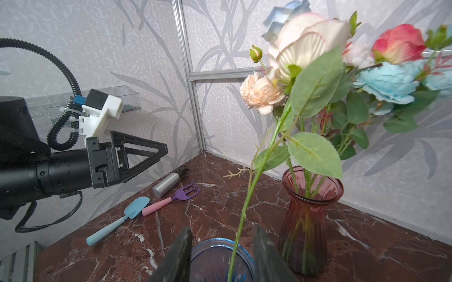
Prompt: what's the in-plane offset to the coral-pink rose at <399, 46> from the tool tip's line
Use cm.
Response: 29.8 to the right; 10.3 up

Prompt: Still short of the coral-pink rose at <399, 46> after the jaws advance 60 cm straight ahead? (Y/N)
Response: N

